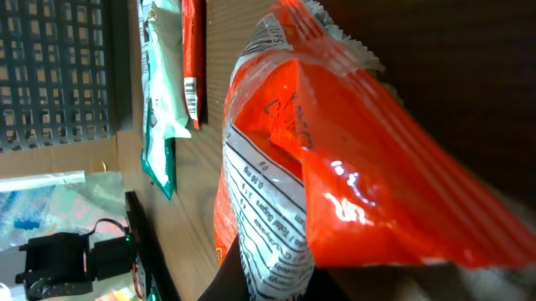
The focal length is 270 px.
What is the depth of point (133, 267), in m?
0.44
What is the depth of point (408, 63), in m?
0.08
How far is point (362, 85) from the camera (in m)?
0.06
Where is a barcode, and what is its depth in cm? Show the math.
Location: (190, 83)
Opposite edges: (189, 78), (193, 118)
Apparent span = sqrt((193 - 189)^2 + (118 - 78)^2) = 40 px
Actual span: about 3.1 cm
Distance from the camera = focal length * actual span / apparent span = 270 * 3.1 / 40 = 20.9 cm
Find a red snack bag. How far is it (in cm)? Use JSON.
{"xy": [336, 168], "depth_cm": 5.3}
